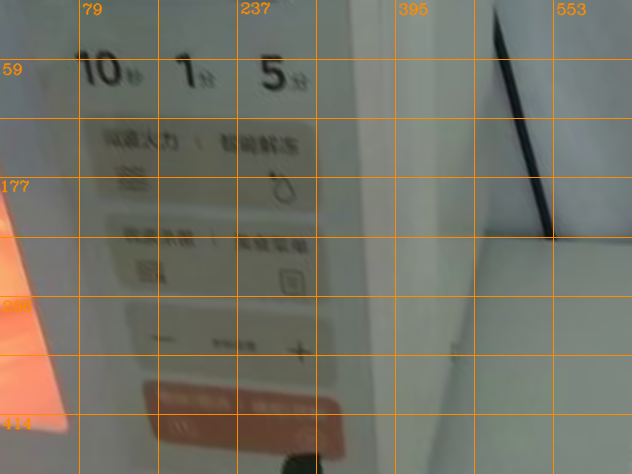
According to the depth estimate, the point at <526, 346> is thirty-eight centimetres from the camera.
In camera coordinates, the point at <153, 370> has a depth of twenty-two centimetres.
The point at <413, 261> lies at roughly twenty-three centimetres from the camera.
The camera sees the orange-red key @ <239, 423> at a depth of twenty-two centimetres.
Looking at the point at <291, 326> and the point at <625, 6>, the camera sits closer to the point at <291, 326>.
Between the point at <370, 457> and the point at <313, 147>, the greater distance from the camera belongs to the point at <370, 457>.
